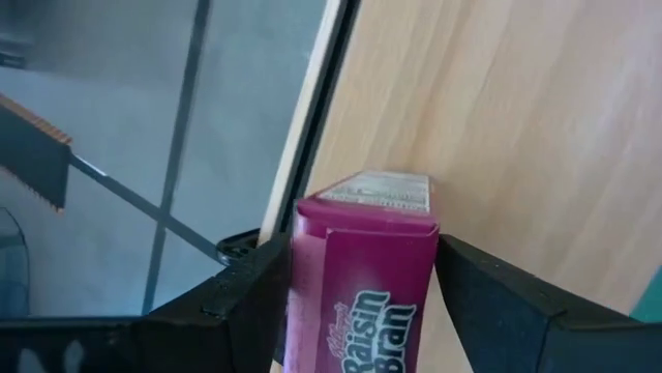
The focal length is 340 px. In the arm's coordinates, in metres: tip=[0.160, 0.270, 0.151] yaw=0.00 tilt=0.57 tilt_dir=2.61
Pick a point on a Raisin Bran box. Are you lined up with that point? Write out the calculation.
Raisin Bran box: pixel (362, 270)
Spot straight below the gripper: (364, 248)
Offset right in the picture ≈ 0.008 m
Offset up in the picture ≈ -0.001 m
Picture right, in the arm's axes = (cos(yaw), sin(yaw)) = (cos(0.00), sin(0.00)) = (1.000, 0.000)
Picture up, in the arm's axes = (-sin(yaw), cos(yaw)) = (0.000, 1.000)
Move = offset right × picture right + offset up × picture up = 0.008 × (1.000, 0.000) + (-0.001) × (0.000, 1.000) = (0.008, -0.001) m
Target = tip + move = (0.160, 0.270) + (0.008, -0.001) = (0.168, 0.269) m
Distance to move = √(0.008² + (-0.001)²) = 0.008 m
Lined up (within 0.02 m)? 0.008 < 0.02, so yes
